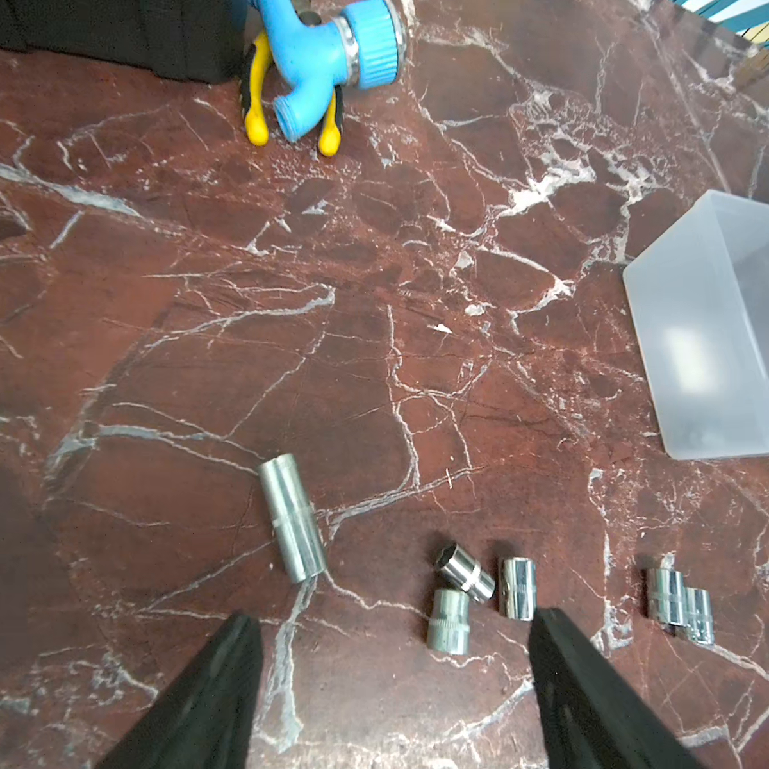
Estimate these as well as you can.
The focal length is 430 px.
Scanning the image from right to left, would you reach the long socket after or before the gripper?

after

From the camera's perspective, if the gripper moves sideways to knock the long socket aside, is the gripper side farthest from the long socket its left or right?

right

